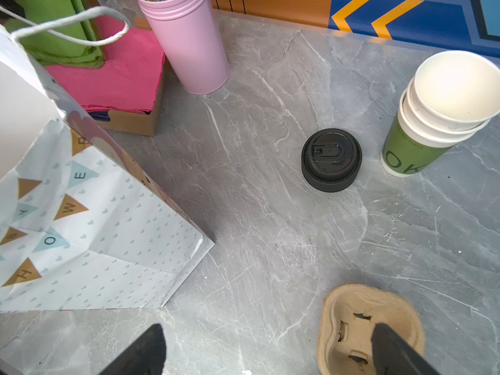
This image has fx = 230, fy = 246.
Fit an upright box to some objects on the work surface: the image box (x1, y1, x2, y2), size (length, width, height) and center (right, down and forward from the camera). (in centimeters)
1. black plastic cup lid: [302, 128, 362, 193], [8.4, 8.2, 4.4], [12.2, -3.2, 35.5] cm

